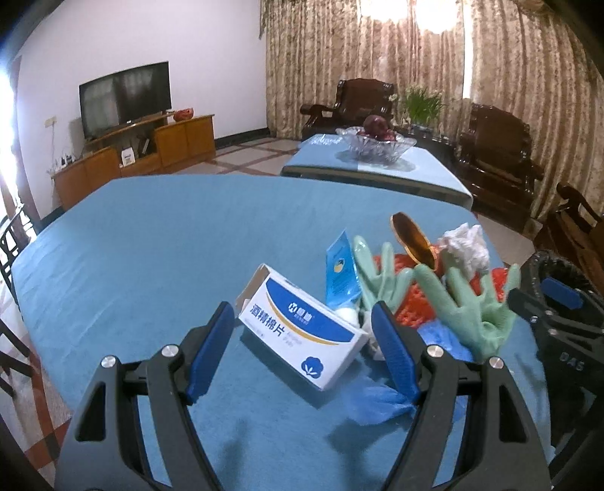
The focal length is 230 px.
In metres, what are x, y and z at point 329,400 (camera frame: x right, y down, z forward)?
(0.021, 0.126, 0.161)

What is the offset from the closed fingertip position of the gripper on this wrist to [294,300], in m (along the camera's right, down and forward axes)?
(-0.007, 0.006, 0.047)

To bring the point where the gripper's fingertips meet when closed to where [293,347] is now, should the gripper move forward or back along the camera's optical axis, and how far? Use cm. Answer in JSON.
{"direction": "forward", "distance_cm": 2.9}

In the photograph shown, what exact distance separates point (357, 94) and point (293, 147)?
1.120 metres

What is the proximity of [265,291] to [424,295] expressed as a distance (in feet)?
0.512

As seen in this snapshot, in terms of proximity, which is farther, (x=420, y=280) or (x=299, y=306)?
(x=420, y=280)

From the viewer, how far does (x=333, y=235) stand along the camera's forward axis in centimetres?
35.2

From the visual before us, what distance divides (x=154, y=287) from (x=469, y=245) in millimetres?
375

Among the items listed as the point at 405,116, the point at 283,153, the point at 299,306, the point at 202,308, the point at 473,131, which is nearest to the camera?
the point at 299,306

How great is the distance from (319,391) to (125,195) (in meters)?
0.706

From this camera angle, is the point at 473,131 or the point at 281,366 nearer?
the point at 281,366

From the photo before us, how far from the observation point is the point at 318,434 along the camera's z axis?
0.449 feet

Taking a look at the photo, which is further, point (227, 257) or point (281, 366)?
point (227, 257)

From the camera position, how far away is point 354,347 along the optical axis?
0.143 meters

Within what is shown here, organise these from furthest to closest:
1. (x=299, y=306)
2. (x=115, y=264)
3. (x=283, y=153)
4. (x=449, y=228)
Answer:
(x=283, y=153) → (x=449, y=228) → (x=115, y=264) → (x=299, y=306)

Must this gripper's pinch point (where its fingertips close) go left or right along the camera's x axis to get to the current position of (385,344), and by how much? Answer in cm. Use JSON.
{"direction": "right", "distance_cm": 3.6}

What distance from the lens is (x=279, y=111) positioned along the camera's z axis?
130.42 inches

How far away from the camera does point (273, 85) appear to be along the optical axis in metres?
3.088

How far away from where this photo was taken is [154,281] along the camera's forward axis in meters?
0.265

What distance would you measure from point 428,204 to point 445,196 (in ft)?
0.583

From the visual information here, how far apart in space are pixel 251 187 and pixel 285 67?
3.511 metres

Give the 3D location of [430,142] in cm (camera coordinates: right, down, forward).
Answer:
(115.3, -95.4, 171.9)

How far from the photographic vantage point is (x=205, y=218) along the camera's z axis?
39.9 cm

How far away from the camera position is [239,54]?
2.501 meters

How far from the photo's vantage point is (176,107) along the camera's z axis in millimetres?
2198

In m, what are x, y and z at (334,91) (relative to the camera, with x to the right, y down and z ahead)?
(0.414, -2.097, 2.600)

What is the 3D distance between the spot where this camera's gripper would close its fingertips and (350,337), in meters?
0.043
